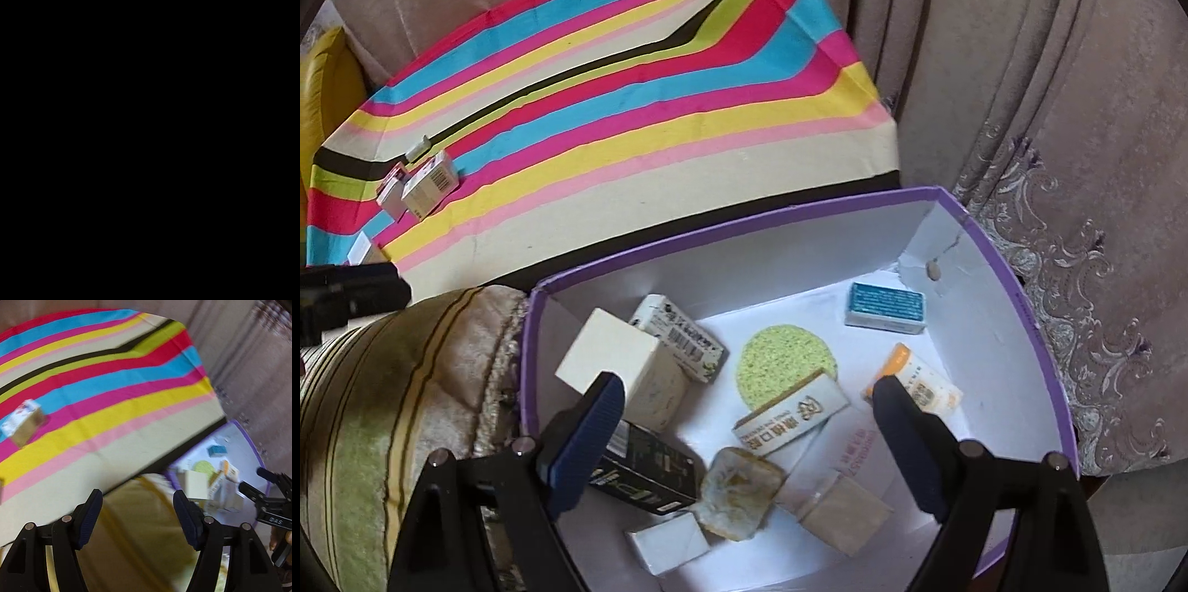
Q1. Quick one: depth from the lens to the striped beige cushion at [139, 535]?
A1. ~4.2 inches.

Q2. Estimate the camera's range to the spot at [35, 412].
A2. ~6.1 inches.

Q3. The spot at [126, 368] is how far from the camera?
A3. ~12.6 inches.

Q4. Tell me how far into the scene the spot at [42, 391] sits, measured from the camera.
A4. ~8.6 inches.

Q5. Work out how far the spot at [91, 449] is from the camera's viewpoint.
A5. ~7.6 inches.

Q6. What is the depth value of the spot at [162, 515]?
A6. ~5.1 inches.

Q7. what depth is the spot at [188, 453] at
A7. ~9.2 inches.

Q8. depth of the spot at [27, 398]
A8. ~7.9 inches.

